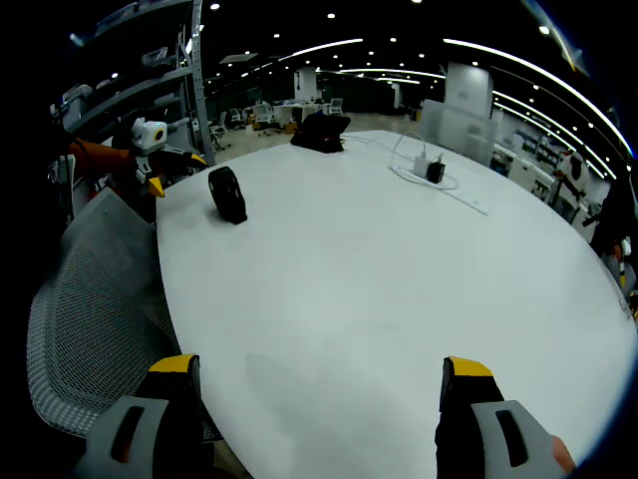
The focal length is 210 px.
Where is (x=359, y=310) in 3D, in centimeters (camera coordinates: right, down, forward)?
(4.1, 6.0, 21.4)

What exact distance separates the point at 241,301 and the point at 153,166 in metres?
0.360

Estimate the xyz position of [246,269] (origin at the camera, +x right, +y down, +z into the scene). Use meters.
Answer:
(-0.094, 0.021, 0.258)

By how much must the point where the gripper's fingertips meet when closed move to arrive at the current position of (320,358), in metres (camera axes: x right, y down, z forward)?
(-0.004, 0.035, 0.052)

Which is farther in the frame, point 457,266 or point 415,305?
point 457,266

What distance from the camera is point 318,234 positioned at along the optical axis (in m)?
0.304

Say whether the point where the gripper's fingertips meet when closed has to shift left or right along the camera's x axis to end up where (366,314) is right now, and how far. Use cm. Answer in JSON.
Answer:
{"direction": "right", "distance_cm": 4.3}

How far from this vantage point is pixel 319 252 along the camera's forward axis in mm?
277

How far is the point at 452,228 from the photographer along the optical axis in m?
0.314

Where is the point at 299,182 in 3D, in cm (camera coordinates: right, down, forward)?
(-4.5, -15.1, 42.9)

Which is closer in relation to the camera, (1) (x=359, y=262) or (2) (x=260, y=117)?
(1) (x=359, y=262)

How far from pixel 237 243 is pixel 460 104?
4757mm

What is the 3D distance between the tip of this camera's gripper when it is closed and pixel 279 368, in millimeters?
75

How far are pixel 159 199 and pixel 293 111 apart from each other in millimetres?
4130

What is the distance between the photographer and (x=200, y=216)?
0.360 metres

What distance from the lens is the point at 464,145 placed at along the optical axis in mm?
843

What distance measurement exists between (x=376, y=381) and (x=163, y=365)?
0.165 meters

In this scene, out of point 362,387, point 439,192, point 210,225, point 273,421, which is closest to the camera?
point 273,421

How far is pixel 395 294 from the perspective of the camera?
0.742ft

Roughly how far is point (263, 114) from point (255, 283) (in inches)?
190.35

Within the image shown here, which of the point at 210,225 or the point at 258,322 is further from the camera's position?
the point at 210,225

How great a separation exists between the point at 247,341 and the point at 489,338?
0.882 feet

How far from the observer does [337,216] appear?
336 millimetres

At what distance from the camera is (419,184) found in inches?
16.82

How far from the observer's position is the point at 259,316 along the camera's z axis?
0.689ft

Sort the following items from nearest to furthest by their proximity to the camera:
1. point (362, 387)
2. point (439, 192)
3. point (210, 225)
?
1. point (362, 387)
2. point (210, 225)
3. point (439, 192)

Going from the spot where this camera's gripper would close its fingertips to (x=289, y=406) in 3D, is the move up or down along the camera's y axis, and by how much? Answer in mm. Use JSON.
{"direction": "down", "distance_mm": 68}
